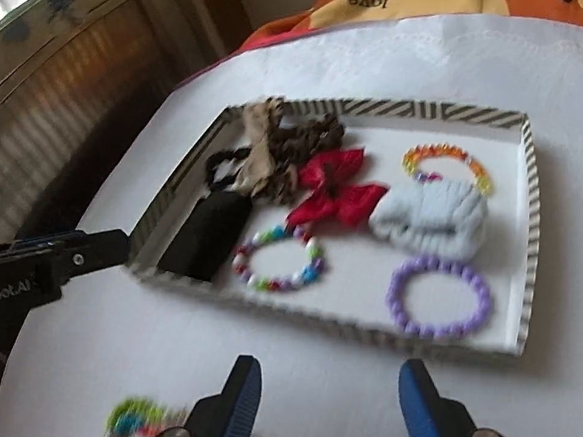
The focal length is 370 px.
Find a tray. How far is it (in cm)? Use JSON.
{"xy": [344, 304], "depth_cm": 26.1}
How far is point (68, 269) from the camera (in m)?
0.138
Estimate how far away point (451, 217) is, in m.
0.229
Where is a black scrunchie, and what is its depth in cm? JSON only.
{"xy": [229, 155], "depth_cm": 37.6}
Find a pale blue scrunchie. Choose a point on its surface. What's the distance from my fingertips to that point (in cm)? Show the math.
Where the fingertips would meet: pixel (329, 373), depth ≈ 12.9 cm
Pale blue scrunchie: pixel (428, 219), depth ≈ 24.2 cm
Forward = object depth - fingertip depth = 24.2 - 12.9 = 11.3 cm
Right of the fingertips ≈ 6.8 cm
Down from the fingertips ≈ -7.1 cm
Straight-line distance = √(forward² + right² + down²) = √(11.3² + 6.8² + (-7.1)²) = 15.0 cm
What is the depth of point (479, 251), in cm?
25.7
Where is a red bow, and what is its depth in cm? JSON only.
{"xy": [351, 205], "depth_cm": 27.3}
